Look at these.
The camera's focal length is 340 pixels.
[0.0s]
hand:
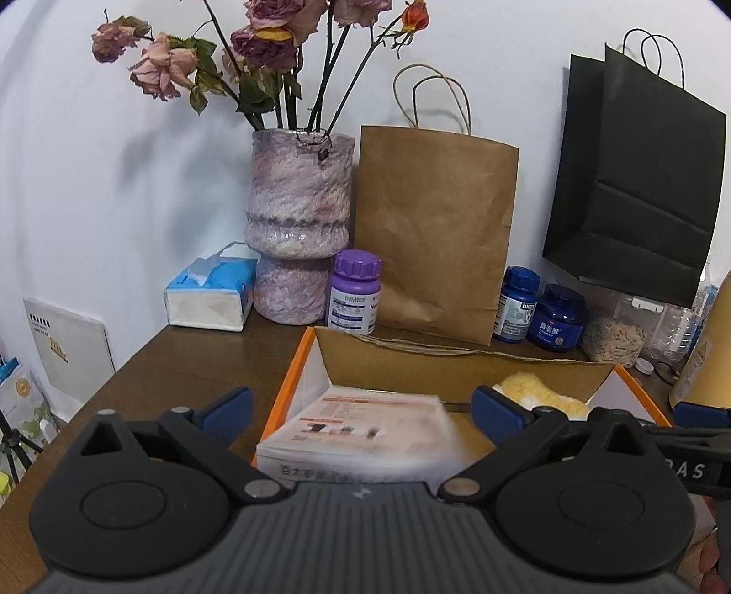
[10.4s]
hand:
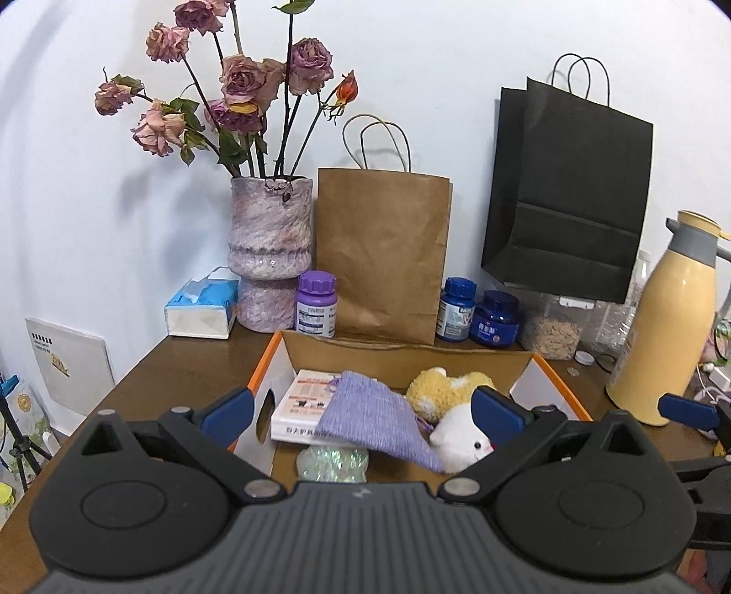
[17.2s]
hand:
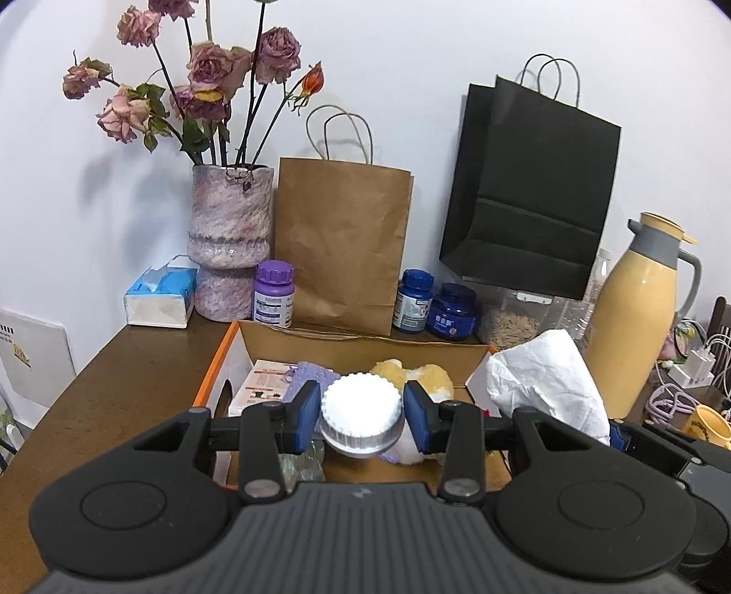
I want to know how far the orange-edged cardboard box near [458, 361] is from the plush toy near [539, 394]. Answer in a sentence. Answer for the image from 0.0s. My estimate is 8.1 cm.
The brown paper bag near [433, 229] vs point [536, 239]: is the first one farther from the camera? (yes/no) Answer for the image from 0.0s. no
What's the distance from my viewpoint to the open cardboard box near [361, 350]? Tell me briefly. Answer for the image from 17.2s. About 40.9 cm from the camera.
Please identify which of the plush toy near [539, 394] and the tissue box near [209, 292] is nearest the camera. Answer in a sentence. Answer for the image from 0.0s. I'd say the plush toy.
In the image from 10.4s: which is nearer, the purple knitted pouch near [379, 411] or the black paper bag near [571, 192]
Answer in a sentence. The purple knitted pouch sits closer.
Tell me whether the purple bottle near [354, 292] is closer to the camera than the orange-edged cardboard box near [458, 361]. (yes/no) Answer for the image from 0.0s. no
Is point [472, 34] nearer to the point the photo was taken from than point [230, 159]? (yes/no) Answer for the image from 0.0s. yes
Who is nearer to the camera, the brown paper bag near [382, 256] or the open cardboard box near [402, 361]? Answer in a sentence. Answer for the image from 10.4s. The open cardboard box is closer.
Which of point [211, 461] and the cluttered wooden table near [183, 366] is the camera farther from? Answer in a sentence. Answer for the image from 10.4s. That would be the cluttered wooden table near [183, 366].
